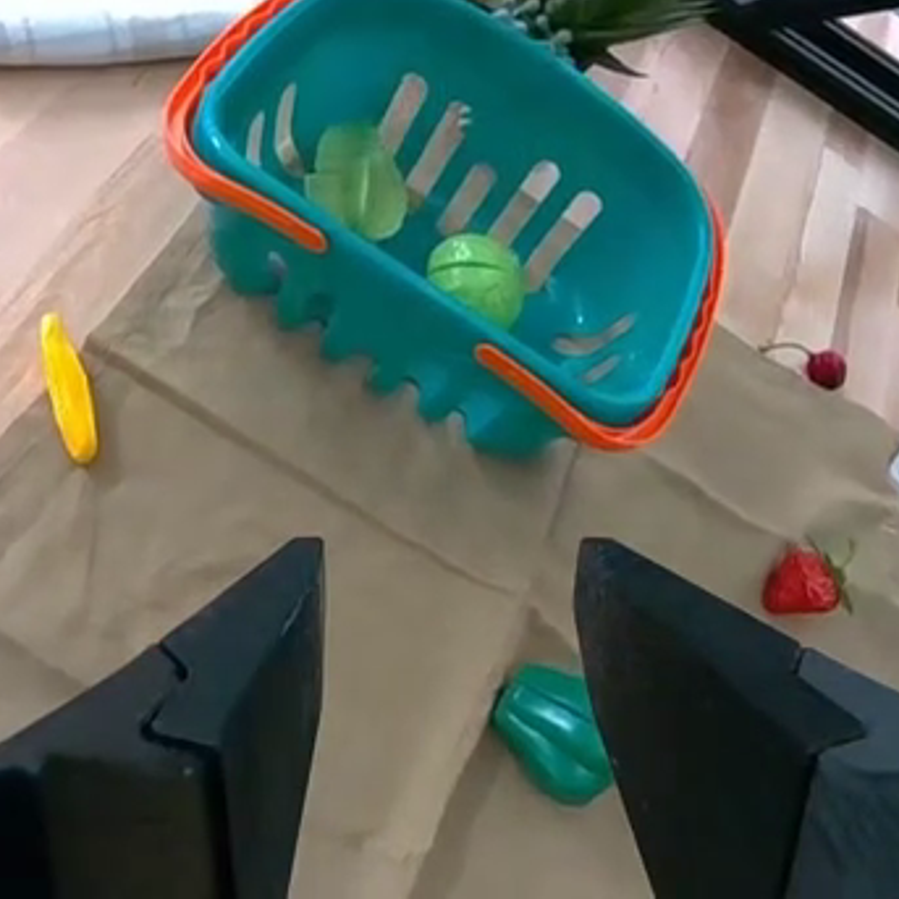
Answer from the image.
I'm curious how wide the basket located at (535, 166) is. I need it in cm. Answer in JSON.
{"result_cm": 16.6}
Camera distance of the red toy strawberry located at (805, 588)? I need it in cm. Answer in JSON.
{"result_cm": 41.3}
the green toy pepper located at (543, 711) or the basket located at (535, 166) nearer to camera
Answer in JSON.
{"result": "green toy pepper"}
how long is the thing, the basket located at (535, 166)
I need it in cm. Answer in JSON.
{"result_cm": 24.0}
